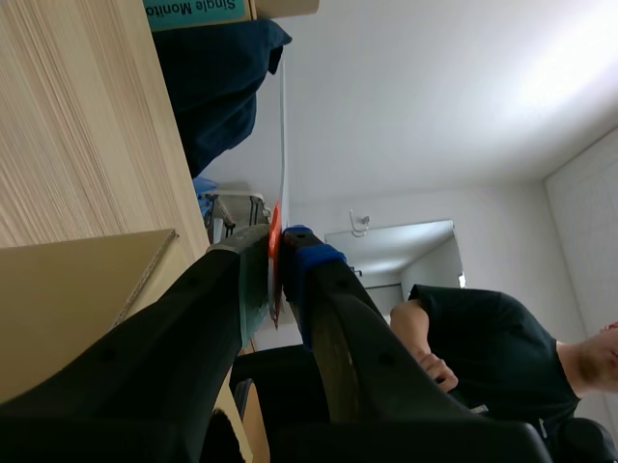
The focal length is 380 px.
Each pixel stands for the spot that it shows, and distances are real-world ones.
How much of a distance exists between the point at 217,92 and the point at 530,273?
89.43 inches

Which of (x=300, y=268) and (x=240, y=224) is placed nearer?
(x=300, y=268)

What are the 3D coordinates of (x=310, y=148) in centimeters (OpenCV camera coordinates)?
(-2.1, -37.8, 175.8)

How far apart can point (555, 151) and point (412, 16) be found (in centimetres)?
132.7

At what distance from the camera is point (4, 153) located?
0.213 m

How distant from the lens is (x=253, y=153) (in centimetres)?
175.7

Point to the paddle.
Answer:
(275,253)

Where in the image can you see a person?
(483, 338)

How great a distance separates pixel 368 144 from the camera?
5.797 ft

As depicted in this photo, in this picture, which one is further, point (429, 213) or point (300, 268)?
point (429, 213)

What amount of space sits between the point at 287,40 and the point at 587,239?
2097mm

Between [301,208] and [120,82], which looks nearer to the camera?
[120,82]

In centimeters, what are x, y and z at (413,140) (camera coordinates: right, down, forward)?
(45.9, -41.4, 175.5)

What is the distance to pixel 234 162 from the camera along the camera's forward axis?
1821mm

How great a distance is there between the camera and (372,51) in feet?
3.971

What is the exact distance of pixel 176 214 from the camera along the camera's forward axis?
0.454 meters

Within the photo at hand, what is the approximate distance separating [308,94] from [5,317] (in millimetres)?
1375

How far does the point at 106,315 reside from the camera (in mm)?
123

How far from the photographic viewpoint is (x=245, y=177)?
1.979 m
